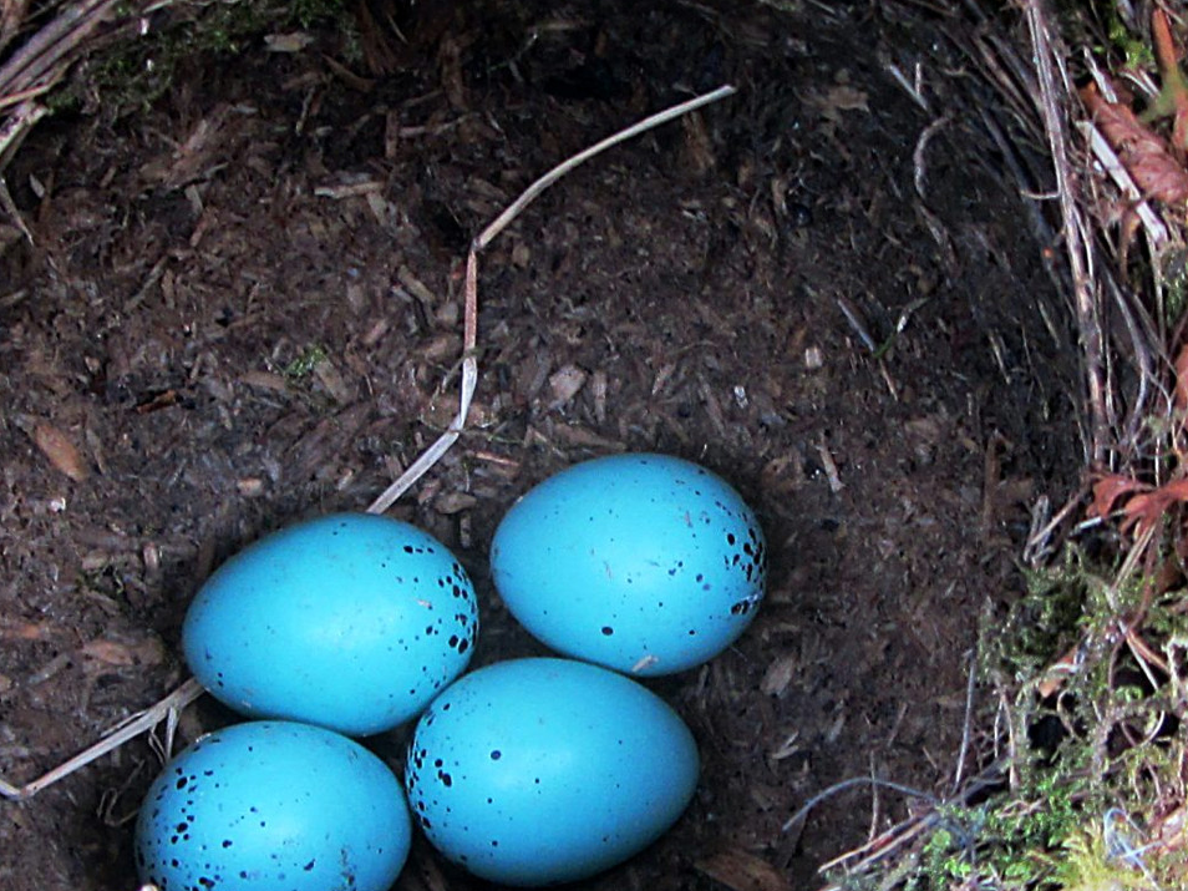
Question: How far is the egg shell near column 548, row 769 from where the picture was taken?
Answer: The egg shell near column 548, row 769 appears at a camera distance of 18.7 centimeters.

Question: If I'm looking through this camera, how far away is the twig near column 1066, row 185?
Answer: The twig near column 1066, row 185 has a depth from the camera of 15.4 centimeters.

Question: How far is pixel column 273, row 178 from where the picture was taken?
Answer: The z-distance from the camera to pixel column 273, row 178 is 19.4 centimeters.

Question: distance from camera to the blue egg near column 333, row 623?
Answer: The blue egg near column 333, row 623 is at a depth of 19.1 centimeters.

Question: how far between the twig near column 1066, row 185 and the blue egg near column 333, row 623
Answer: The direct distance between the twig near column 1066, row 185 and the blue egg near column 333, row 623 works out to 7.6 centimeters.

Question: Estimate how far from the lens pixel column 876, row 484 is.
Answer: The estimated depth of pixel column 876, row 484 from the camera is 19.5 centimeters.

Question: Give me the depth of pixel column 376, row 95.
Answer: Pixel column 376, row 95 lies at roughly 19.2 centimeters from the camera.

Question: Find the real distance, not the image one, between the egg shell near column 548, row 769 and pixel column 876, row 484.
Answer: The distance from the egg shell near column 548, row 769 to pixel column 876, row 484 is 4.0 centimeters.

